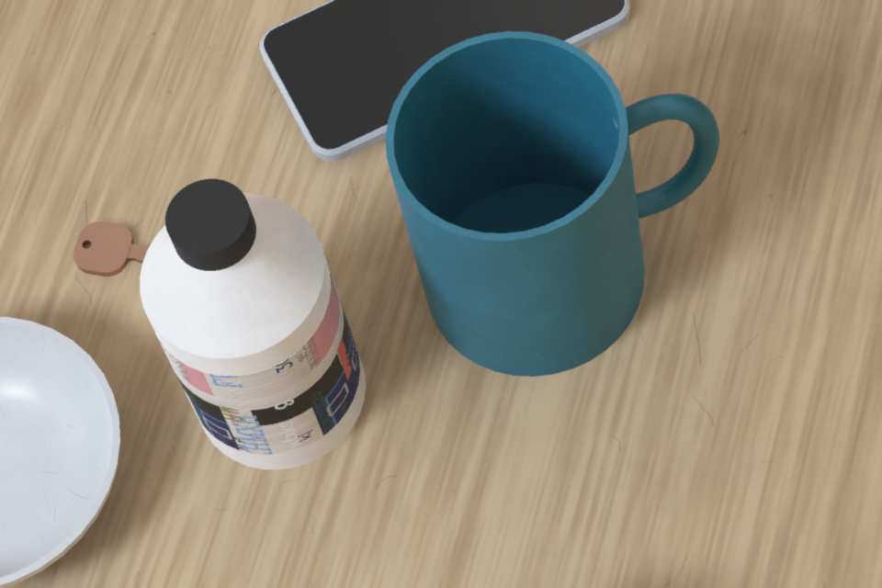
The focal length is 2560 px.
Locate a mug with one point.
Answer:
(523,170)

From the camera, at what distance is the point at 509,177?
1.041m

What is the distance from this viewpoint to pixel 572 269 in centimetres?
94.2

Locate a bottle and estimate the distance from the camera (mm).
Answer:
(253, 325), 913 mm

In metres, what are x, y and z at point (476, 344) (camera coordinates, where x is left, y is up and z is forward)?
(-0.014, -0.019, 0.998)

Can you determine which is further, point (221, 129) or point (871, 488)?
point (221, 129)

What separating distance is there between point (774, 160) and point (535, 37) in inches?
5.60

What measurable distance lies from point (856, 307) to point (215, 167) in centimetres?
27.2

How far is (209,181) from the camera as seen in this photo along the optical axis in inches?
35.51

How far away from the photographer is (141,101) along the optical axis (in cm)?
109.4

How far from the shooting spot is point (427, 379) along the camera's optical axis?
1.016m

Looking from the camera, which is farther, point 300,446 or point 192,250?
point 300,446

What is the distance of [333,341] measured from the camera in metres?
0.956

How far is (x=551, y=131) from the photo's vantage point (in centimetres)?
100.7

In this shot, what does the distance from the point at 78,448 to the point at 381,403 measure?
0.397 ft

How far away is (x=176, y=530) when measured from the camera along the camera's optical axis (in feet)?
3.277

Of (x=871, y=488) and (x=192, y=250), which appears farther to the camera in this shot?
(x=871, y=488)

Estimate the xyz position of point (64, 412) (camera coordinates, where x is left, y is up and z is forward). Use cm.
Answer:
(15.0, -4.7, 102.0)

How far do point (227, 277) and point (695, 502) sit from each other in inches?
8.09
